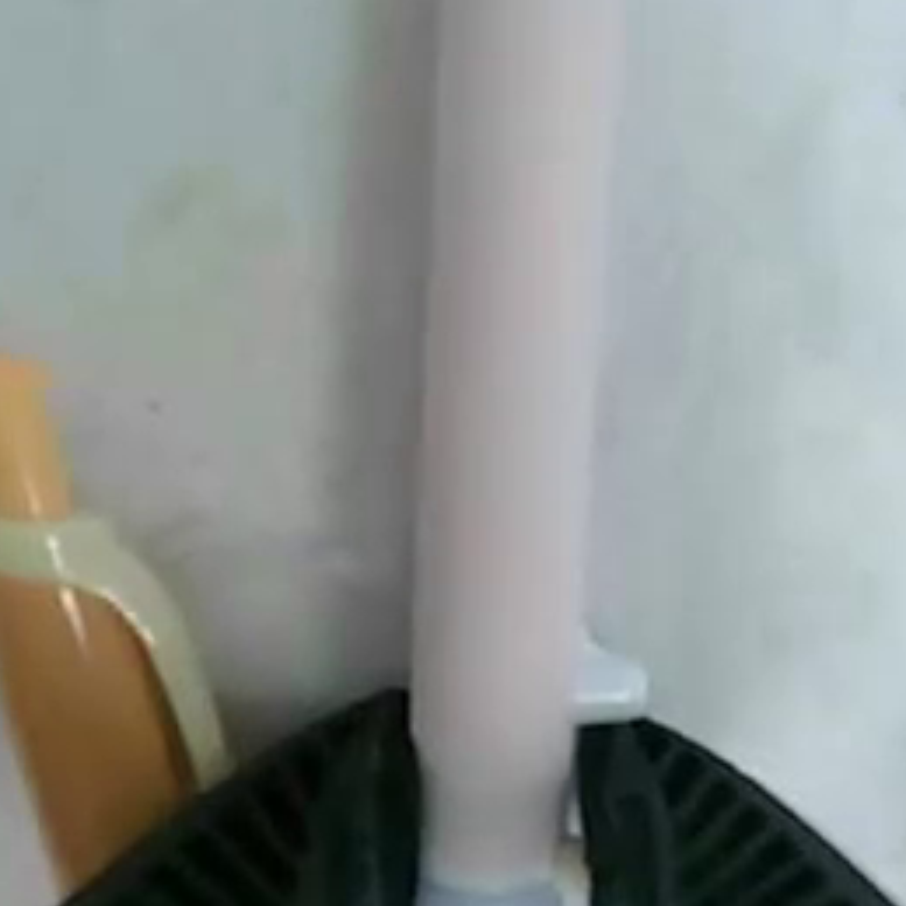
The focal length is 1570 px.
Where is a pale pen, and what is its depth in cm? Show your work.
Pixel: (515, 292)
Endpoints: (418, 513), (586, 521)
Size in the image = sqrt((586 - 418)**2 + (521 - 513)**2) = 168 px
Real size ~ 1.2 cm
Depth = focal length * real size / size in the image = 1570 * 1.2 / 168 = 11.2 cm
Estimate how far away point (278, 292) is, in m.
0.110
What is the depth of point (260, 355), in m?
0.111
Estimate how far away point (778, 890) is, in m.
0.100
